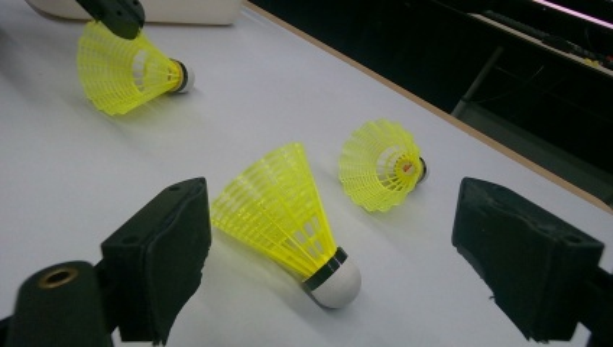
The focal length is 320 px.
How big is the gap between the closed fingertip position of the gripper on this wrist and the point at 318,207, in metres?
0.05

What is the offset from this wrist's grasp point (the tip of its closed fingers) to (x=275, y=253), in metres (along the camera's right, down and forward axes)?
(-0.024, 0.033, 0.042)

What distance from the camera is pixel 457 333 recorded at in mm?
174

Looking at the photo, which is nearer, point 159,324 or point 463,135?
point 159,324

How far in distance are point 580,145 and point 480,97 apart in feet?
1.49

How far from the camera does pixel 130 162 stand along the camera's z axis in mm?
196

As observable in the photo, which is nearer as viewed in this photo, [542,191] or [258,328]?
[258,328]

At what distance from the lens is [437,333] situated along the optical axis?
0.559 feet

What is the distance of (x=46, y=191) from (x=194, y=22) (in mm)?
318

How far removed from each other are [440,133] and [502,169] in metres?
0.08

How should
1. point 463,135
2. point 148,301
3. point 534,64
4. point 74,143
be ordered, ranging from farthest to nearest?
point 534,64, point 463,135, point 74,143, point 148,301

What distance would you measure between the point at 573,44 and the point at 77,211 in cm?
168.7

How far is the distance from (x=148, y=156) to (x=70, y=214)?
0.195 ft

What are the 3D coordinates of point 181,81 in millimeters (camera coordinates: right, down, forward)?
(-102, -75, 257)

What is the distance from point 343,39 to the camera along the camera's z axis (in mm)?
1498

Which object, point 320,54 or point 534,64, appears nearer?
point 320,54

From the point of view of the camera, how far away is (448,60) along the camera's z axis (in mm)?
1523

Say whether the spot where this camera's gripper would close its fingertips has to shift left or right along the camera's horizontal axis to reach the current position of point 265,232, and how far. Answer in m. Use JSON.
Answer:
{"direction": "left", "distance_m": 0.028}

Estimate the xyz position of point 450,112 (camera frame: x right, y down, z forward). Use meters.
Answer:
(0.740, -0.314, 1.606)

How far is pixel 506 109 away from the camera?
4.912ft

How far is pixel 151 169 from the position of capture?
0.20m

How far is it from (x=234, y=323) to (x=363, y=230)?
0.10 metres

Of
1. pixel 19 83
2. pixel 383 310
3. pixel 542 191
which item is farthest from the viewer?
pixel 542 191

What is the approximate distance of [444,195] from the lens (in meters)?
0.28

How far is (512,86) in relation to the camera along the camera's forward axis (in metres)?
1.45

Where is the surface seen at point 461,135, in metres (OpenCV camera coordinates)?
(0.201, -0.049, 0.403)

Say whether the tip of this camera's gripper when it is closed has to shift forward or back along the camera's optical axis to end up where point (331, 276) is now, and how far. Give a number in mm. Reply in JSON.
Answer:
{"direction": "forward", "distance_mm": 36}
